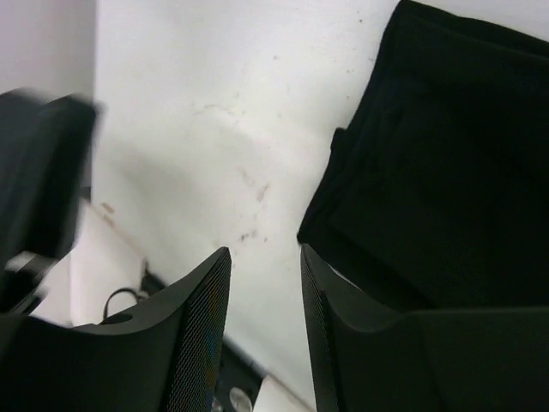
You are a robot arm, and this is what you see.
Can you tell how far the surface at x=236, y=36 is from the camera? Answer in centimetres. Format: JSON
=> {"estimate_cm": 26.2}
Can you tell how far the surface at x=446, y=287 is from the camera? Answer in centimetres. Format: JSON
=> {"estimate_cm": 20.0}
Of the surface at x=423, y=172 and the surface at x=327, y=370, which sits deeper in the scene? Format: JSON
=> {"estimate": "surface at x=423, y=172"}
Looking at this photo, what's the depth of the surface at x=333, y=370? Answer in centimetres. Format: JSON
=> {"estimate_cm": 6.5}
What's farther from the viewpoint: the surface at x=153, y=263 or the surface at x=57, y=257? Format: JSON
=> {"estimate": "surface at x=153, y=263"}
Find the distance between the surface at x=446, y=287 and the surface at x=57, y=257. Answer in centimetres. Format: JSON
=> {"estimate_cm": 20.8}
